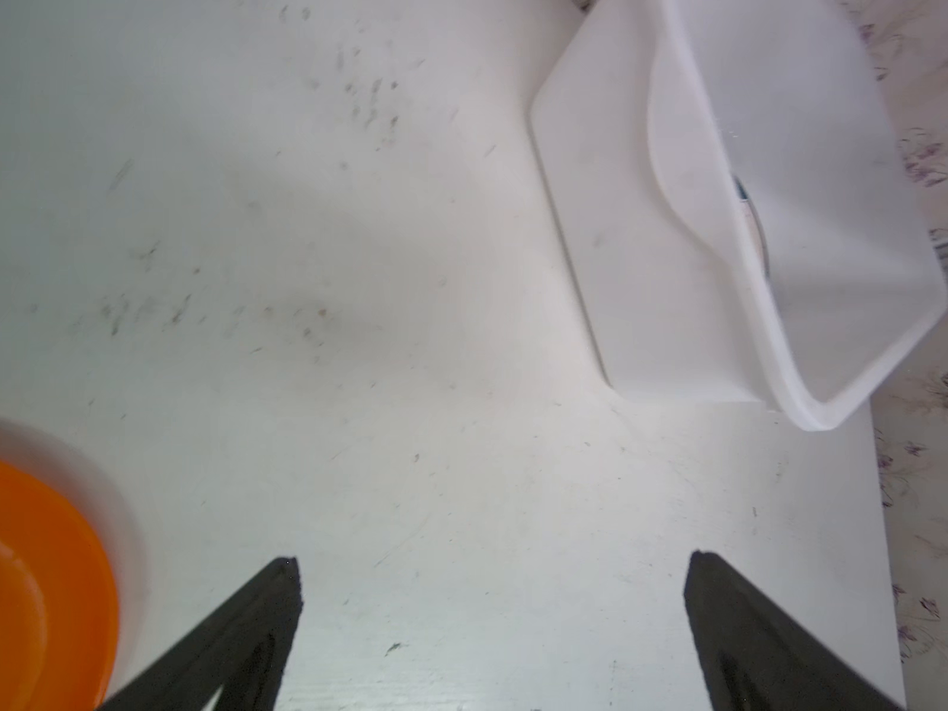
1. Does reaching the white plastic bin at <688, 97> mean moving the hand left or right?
right
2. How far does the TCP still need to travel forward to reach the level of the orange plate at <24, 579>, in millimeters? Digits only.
40
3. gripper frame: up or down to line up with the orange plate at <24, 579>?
down
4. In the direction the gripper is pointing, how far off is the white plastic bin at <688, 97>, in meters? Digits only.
0.182
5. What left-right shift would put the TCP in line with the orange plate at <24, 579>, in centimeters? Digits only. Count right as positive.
-17.7
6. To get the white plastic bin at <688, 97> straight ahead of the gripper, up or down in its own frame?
up
